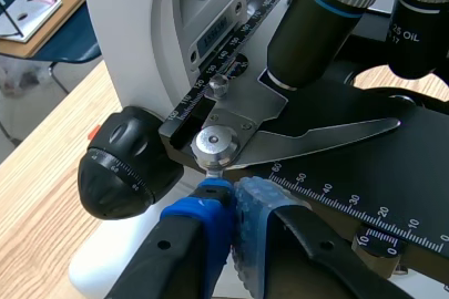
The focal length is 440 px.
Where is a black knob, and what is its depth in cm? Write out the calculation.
Position in the image: (126, 169)
Opposite edges: (104, 123), (143, 211)
Span in pixels = sqrt((143 - 104)^2 + (211 - 123)^2) = 96 px
Actual span ≈ 5.2 cm
Distance = focal length * actual span / span in pixels = 440 * 5.2 / 96 = 23.8 cm
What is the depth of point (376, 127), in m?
0.16
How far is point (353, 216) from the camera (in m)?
0.14
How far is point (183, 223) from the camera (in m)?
0.10
